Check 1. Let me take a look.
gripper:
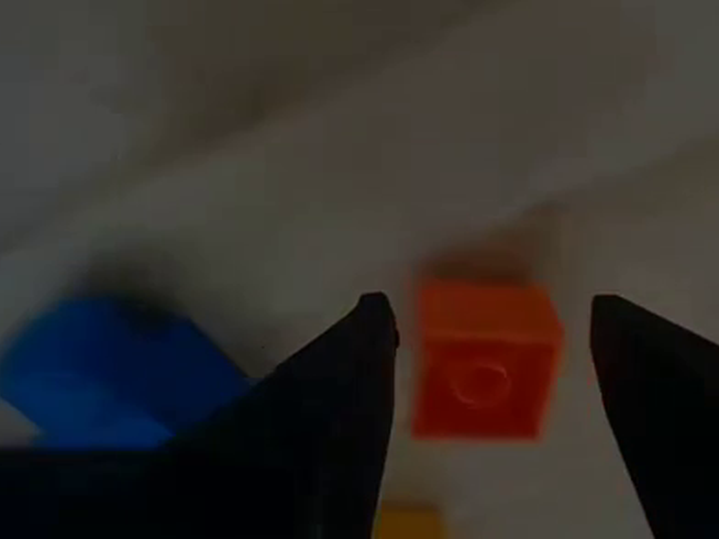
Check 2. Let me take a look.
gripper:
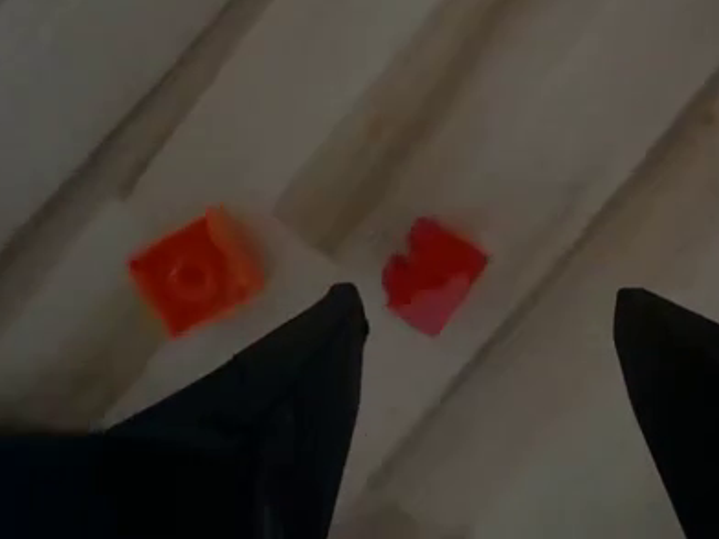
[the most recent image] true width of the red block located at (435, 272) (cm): 2.7
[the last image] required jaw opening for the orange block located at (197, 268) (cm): 4.0
